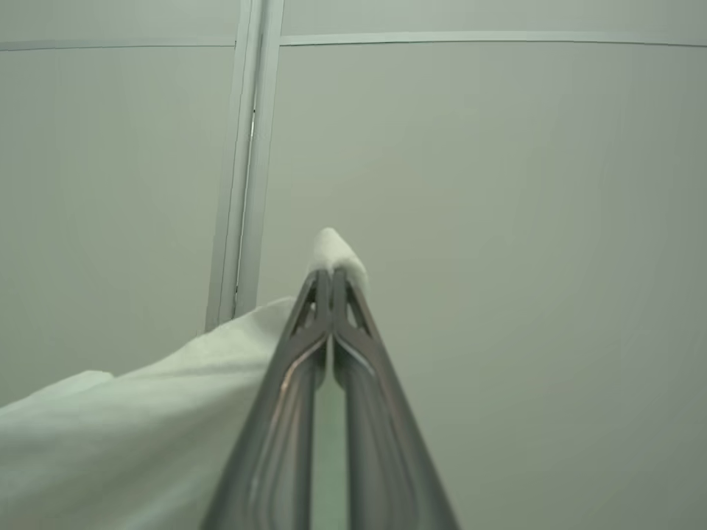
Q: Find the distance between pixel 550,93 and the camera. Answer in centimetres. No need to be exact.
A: 58 cm
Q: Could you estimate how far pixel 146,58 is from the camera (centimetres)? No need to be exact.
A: 64 cm
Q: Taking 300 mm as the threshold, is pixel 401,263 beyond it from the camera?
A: yes
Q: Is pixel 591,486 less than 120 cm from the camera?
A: yes
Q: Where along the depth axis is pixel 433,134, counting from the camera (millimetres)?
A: 596 mm
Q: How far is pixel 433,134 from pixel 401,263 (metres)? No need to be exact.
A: 0.22 m
